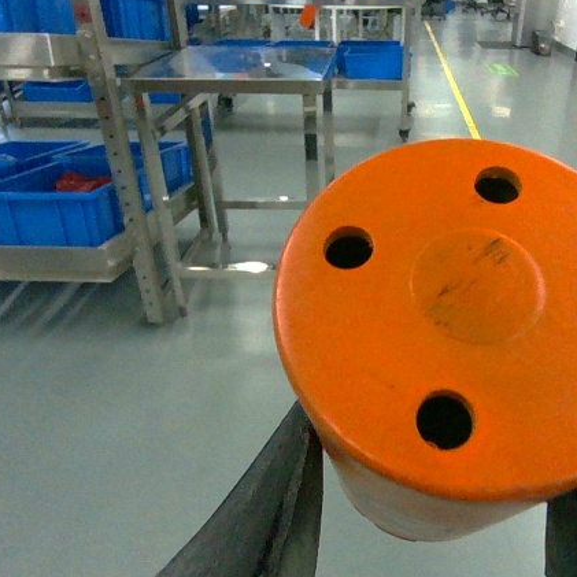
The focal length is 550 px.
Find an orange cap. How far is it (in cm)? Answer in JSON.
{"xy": [481, 311], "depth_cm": 6.2}
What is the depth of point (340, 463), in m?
0.072
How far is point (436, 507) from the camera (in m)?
0.067
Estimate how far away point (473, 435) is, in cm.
6.3
